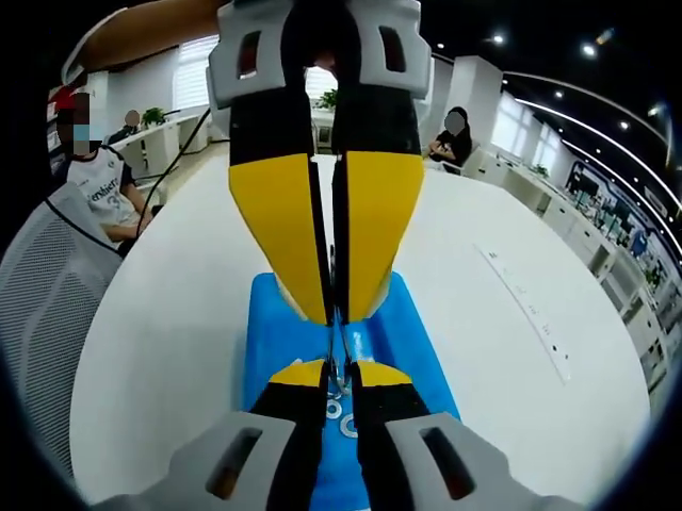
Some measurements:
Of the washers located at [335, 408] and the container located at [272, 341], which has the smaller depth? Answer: the washers
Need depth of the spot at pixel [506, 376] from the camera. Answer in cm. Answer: about 16.8 cm
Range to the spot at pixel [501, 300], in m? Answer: about 0.256 m
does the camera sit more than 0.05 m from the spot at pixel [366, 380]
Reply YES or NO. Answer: YES
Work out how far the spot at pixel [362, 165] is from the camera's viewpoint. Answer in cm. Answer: about 5.1 cm
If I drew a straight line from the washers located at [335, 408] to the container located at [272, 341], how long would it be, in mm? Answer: about 77 mm
